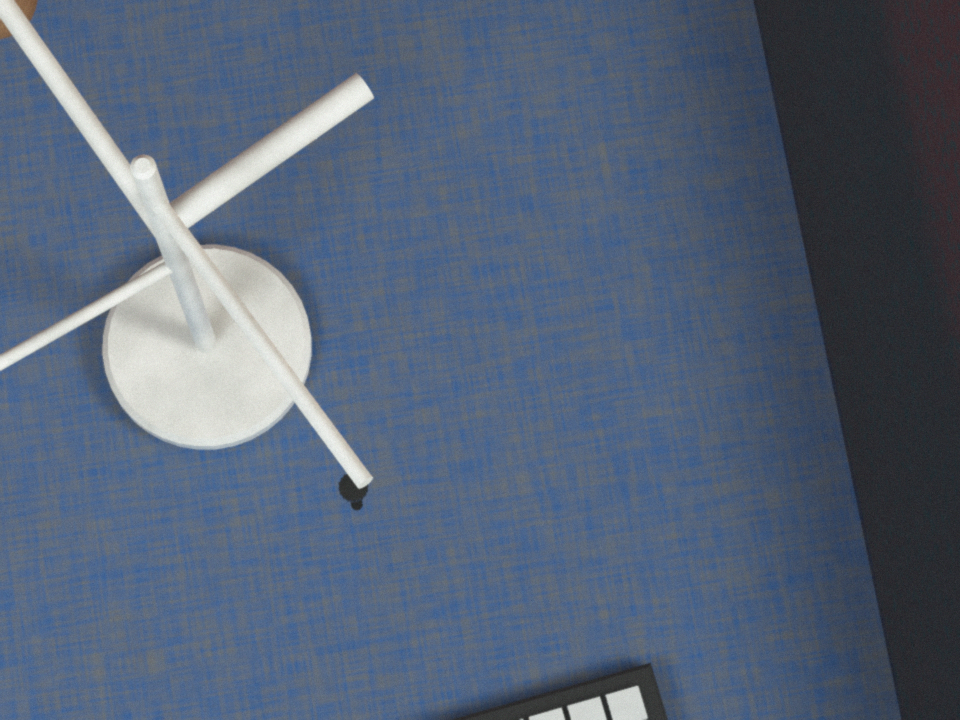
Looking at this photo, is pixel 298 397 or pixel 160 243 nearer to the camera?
pixel 298 397

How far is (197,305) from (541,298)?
0.191 m

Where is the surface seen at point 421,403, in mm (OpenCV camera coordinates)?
(-29, 21, 1446)

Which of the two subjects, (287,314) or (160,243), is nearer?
(160,243)

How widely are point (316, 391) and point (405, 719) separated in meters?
0.168

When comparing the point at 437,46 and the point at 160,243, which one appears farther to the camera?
the point at 437,46

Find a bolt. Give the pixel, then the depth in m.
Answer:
[352, 492], 1.172 m

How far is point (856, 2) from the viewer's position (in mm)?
1667

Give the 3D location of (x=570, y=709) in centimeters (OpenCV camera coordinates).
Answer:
(4.3, 16.6, 139.2)

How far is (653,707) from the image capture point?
1396 mm

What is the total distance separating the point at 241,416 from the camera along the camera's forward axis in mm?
1430

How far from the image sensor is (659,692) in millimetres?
1399

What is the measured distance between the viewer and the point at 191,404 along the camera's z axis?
1431 mm

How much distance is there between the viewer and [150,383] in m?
1.434

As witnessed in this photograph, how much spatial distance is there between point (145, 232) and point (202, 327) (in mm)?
96

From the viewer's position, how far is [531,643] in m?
1.417

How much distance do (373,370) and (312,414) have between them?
281 mm

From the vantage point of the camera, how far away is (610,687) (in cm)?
139.8
